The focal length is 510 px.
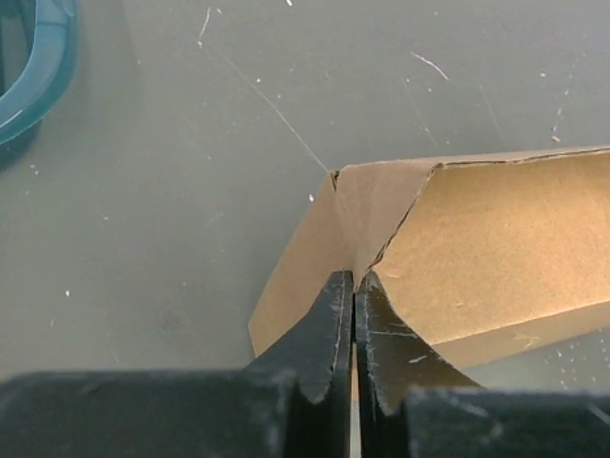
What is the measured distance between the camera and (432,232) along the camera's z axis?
0.545ft

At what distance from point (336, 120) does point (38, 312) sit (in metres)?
0.245

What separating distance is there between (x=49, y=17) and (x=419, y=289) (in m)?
0.259

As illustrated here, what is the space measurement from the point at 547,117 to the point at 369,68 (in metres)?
0.176

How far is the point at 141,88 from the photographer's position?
1.256 feet

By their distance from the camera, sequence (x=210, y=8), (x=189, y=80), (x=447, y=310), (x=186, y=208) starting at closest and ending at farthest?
(x=447, y=310), (x=186, y=208), (x=189, y=80), (x=210, y=8)

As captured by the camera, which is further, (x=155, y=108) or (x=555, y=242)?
(x=155, y=108)

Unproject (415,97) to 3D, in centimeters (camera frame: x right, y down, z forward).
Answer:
(9.5, -11.3, 43.2)

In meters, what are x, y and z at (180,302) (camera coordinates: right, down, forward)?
(-0.078, 0.046, 0.332)

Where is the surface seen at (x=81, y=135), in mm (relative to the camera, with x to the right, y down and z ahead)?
(-151, -64, 361)

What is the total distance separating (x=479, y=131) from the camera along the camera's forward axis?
1.422 ft

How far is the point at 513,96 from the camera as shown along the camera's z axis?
0.457 m

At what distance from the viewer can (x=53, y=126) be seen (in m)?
0.359

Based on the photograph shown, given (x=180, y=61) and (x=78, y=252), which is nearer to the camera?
(x=78, y=252)

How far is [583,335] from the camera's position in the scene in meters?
0.379

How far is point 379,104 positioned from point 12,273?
0.288m

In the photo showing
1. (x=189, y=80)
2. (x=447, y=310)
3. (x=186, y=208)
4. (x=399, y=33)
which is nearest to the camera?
(x=447, y=310)

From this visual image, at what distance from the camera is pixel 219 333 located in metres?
0.330

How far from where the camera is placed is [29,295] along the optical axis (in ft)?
1.042

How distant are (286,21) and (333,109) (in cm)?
9.2

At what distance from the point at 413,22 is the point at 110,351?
0.372 metres

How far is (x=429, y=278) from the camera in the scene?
0.525 ft

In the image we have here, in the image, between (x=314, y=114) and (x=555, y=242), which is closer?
(x=555, y=242)
